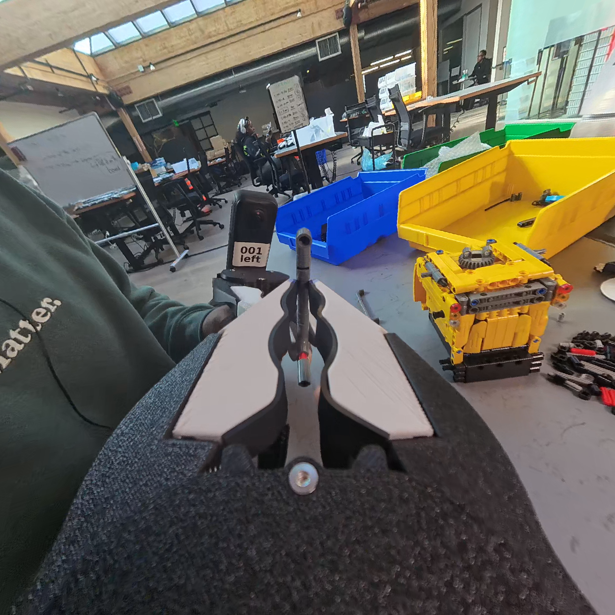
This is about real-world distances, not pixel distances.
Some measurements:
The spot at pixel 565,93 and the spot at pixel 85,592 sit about 246.4 inches from each other.
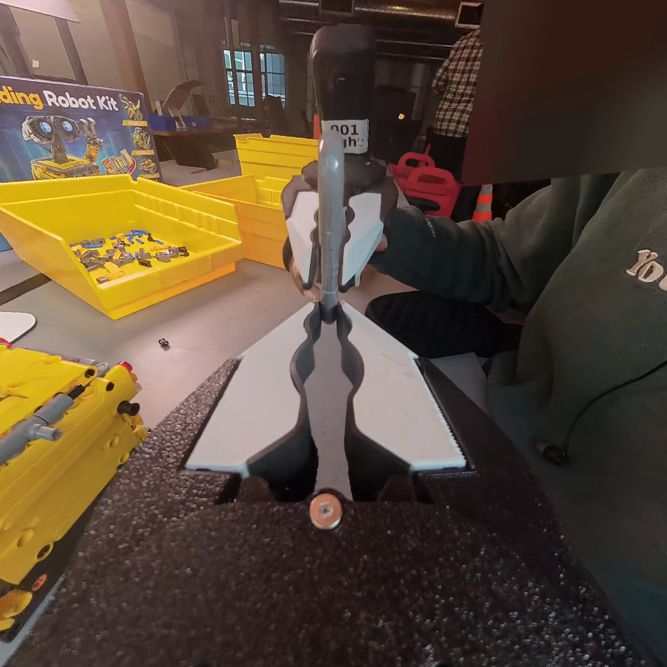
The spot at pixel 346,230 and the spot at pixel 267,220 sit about 11.2 inches from each other.
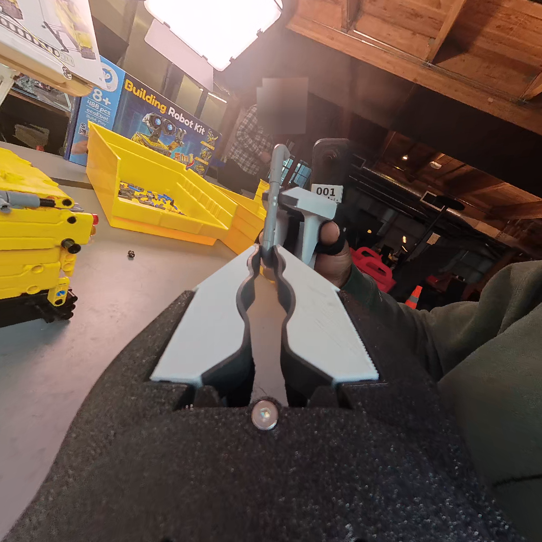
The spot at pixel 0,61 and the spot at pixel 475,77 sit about 176.9 inches from each other.
